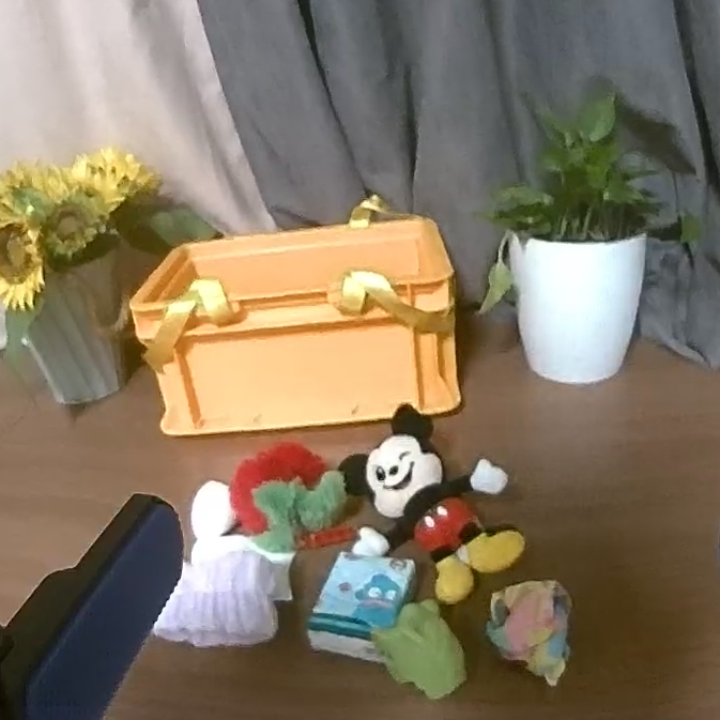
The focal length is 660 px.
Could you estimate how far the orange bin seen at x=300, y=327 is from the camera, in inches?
Close to 22.1 in.
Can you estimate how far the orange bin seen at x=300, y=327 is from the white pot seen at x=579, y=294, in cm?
Around 25.5 cm.
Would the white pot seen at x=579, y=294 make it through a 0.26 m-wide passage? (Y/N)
Y
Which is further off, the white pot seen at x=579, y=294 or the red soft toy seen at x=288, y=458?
Probably the white pot.
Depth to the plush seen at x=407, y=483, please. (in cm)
It's roughly 45.7 cm from the lens.
